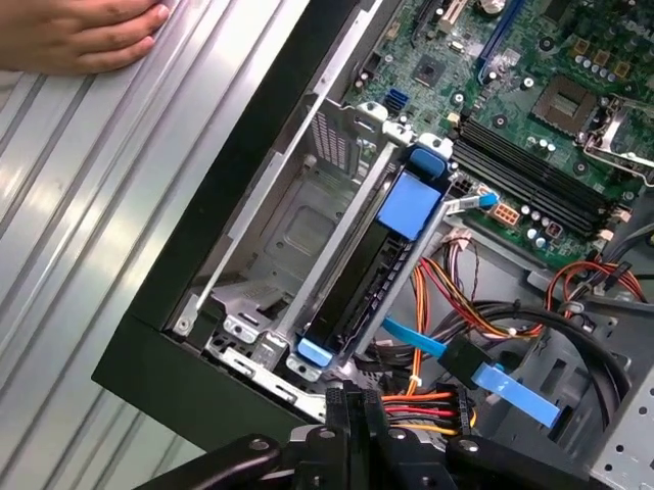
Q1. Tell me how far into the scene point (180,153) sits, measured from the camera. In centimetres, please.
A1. Depth: 36.0 centimetres.

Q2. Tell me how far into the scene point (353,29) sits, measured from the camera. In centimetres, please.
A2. Depth: 18.6 centimetres.

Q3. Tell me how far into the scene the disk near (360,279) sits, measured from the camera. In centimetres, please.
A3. Depth: 19.7 centimetres.

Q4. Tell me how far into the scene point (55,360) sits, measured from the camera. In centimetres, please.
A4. Depth: 36.2 centimetres.

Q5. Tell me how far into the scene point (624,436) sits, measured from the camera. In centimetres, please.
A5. Depth: 18.1 centimetres.

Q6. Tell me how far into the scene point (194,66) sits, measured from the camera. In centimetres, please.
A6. Depth: 36.1 centimetres.

